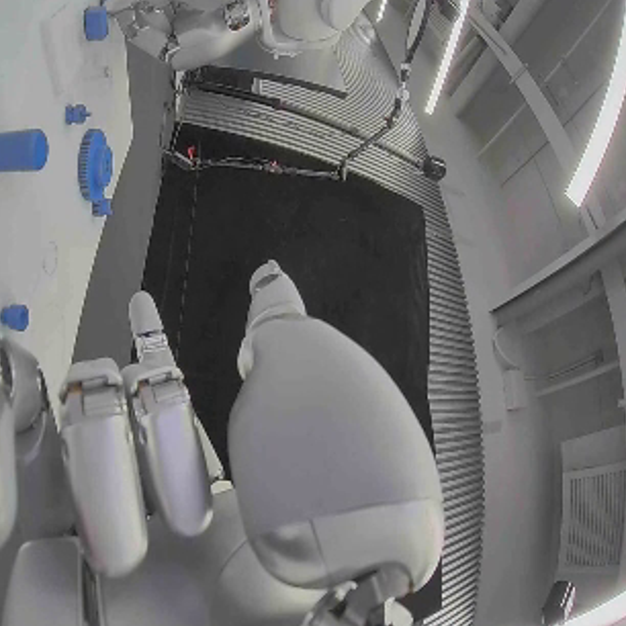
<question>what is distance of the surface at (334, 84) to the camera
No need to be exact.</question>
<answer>65 centimeters</answer>
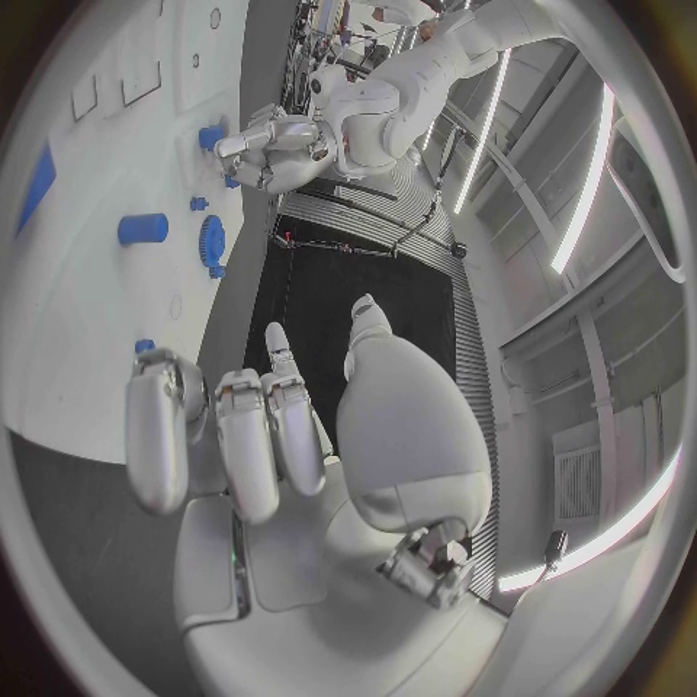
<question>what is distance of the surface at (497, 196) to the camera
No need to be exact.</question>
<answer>218 centimeters</answer>
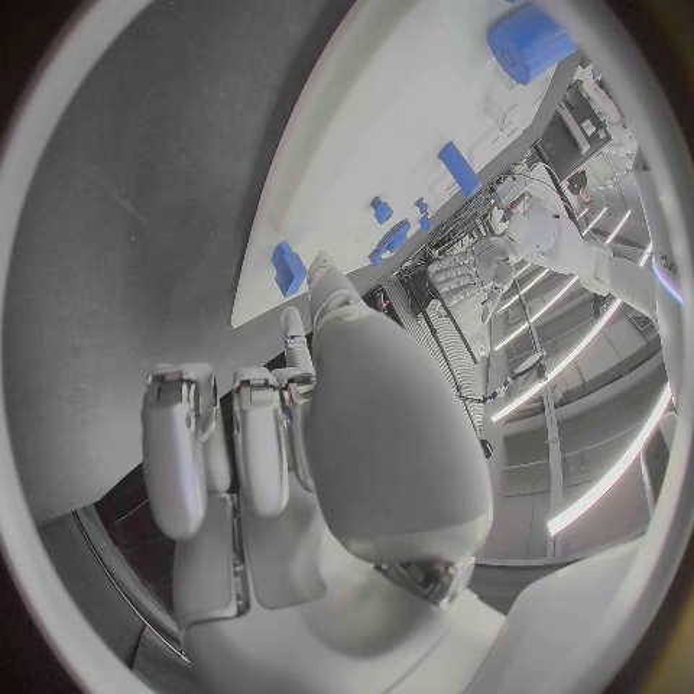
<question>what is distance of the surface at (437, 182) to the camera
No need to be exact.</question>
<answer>19 centimeters</answer>
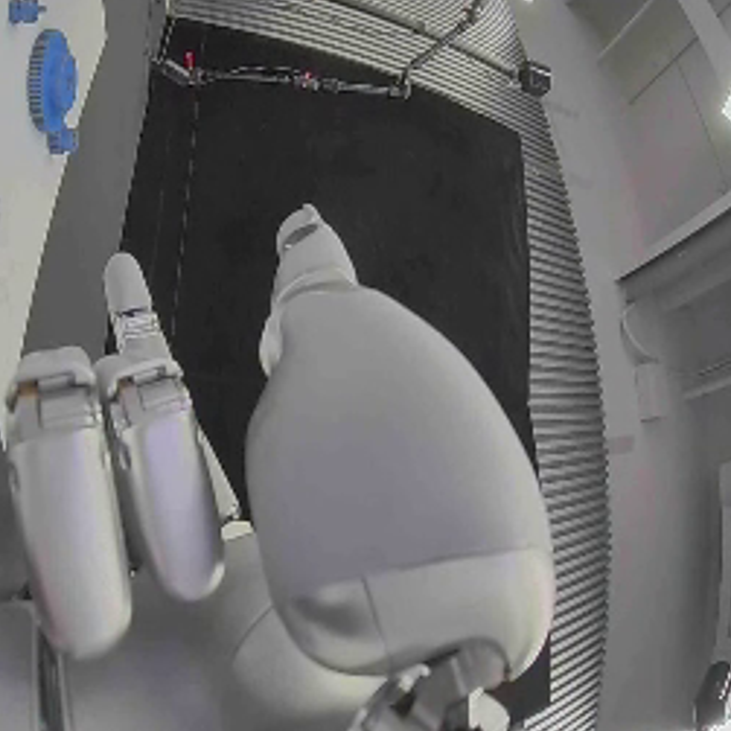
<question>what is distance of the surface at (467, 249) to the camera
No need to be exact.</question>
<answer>124 centimeters</answer>
